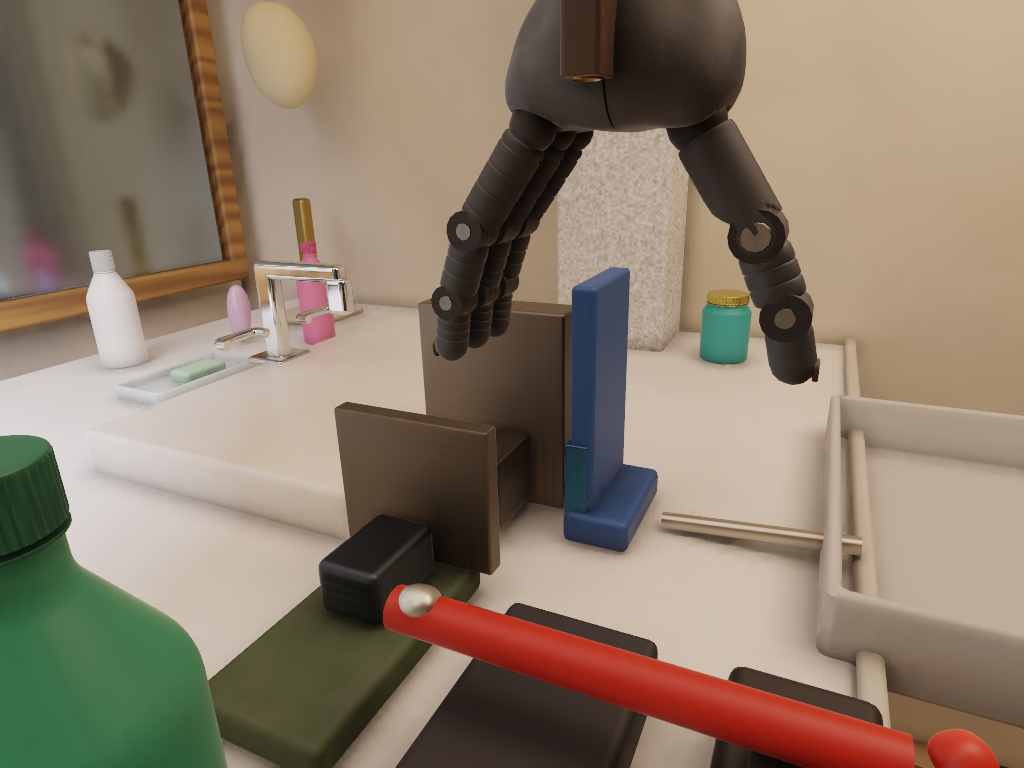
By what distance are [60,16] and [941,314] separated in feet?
6.17

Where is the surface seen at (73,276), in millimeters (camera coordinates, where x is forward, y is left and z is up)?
(1442, 973, 238)

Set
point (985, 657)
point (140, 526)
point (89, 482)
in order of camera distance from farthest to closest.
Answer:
point (89, 482) > point (140, 526) > point (985, 657)

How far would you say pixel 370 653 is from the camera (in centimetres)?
49.6

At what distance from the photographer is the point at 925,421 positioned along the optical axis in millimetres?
862

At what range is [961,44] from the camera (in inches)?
43.79

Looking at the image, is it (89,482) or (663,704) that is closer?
(663,704)

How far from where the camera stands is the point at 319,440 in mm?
802

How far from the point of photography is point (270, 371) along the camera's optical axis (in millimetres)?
1070

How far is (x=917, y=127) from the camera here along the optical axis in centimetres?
117.4

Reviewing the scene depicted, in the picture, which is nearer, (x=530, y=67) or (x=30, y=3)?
(x=530, y=67)

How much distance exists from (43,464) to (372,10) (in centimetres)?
163.9

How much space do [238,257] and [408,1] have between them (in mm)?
817

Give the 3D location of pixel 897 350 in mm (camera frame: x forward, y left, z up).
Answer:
(1299, -771, 67)

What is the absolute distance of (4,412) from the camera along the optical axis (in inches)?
42.93

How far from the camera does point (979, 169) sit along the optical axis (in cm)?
115.5

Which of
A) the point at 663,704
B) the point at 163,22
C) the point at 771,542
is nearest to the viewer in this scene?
the point at 663,704

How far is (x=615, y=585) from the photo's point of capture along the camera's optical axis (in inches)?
24.19

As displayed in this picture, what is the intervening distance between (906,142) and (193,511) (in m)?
1.31

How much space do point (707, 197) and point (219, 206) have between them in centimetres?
179.4

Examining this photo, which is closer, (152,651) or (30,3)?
(152,651)

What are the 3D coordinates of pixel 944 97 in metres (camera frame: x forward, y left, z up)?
(1.144, -0.761, 0.504)

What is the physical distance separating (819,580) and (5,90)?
1641mm
